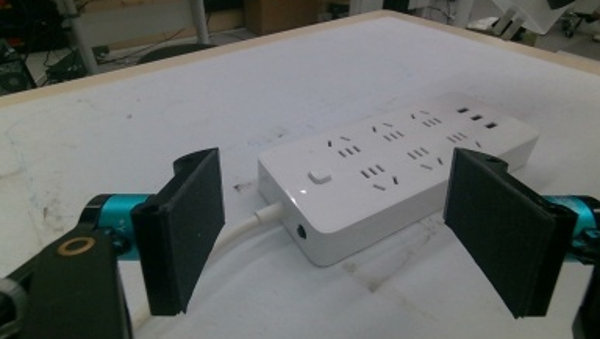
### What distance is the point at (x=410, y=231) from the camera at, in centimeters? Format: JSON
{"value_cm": 22.0}

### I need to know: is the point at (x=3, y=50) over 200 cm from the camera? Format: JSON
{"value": false}

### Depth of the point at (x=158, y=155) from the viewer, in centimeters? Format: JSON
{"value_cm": 27.8}

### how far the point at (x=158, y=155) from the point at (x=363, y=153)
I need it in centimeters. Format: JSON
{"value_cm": 16.5}

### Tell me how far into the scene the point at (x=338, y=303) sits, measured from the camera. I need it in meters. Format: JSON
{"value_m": 0.180}

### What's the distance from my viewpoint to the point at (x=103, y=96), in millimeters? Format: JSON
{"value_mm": 360}

